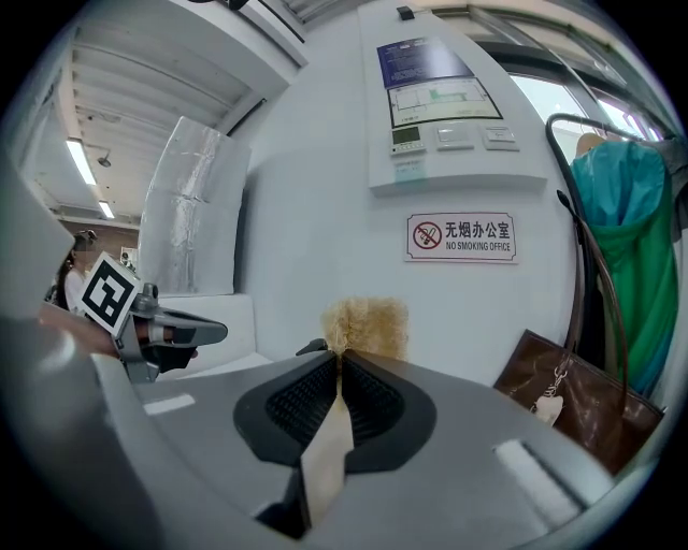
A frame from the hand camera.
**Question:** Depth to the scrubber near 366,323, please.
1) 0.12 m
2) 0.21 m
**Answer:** 1) 0.12 m

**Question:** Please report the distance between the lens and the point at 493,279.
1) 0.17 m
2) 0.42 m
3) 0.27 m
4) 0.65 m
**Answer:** 3) 0.27 m

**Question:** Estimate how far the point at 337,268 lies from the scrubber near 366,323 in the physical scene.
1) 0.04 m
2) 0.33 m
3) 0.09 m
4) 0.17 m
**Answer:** 2) 0.33 m

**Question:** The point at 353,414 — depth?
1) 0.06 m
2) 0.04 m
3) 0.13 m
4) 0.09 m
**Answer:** 4) 0.09 m

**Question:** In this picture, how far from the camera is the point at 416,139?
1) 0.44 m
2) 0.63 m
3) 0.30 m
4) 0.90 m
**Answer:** 3) 0.30 m

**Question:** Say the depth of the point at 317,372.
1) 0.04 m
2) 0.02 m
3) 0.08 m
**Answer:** 3) 0.08 m

